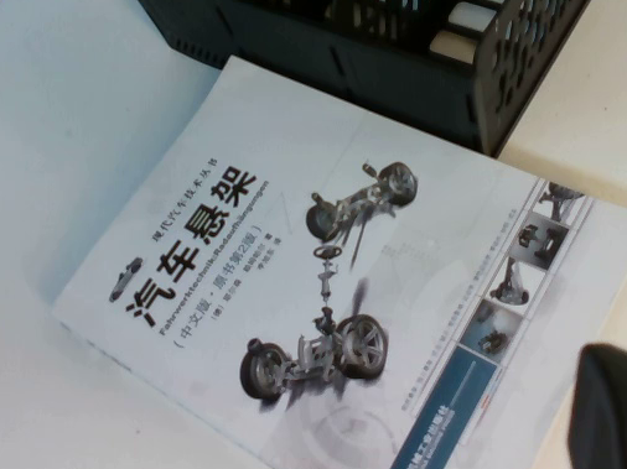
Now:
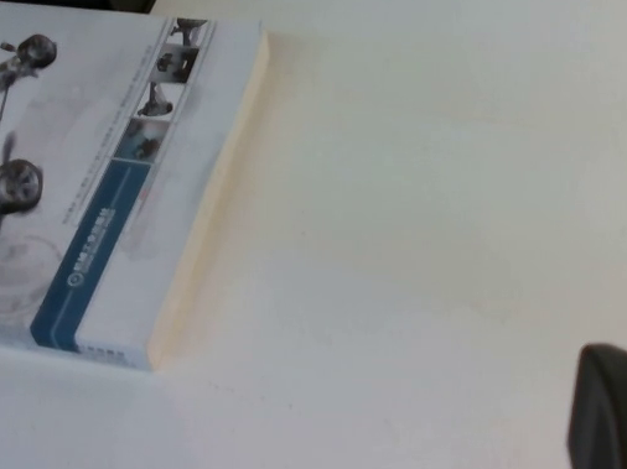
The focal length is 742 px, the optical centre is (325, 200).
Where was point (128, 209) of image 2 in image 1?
[467, 416]
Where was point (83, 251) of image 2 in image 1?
[418, 452]
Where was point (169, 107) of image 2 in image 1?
[524, 295]
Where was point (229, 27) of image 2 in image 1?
[609, 210]
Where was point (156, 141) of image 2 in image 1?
[506, 337]
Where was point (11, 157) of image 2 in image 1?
[361, 310]
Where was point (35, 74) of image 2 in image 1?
[392, 212]
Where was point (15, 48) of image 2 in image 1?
[376, 174]
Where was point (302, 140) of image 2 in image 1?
out of view
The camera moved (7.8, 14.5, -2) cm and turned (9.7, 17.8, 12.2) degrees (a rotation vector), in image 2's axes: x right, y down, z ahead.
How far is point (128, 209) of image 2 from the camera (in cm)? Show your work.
In image 1: (467, 416)
Lens distortion: small
With the camera's turn undone = (467, 416) rotated by (-9.7, -17.8, -12.2) degrees = (295, 542)
Shift in y = 542 - 209 = 333 px
Pixels from centre = 542 - 200 = 342 px
Depth = (focal length × move down - pixels from centre × move ahead) / shift = (742 × 14.5 - 342 × (-2)) / 333 = (10759 - (-684)) / 333 = 11443 / 333 = 34.4 cm
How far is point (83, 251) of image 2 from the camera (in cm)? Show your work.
In image 1: (418, 452)
Lens distortion: small
With the camera's turn undone = (418, 452) rotated by (-9.7, -17.8, -12.2) degrees = (255, 599)
Shift in y = 599 - 251 = 348 px
Pixels from centre = 599 - 200 = 399 px
Depth = (focal length × move down - pixels from centre × move ahead) / shift = (742 × 14.5 - 399 × (-2)) / 348 = (10759 - (-798)) / 348 = 11557 / 348 = 33.2 cm
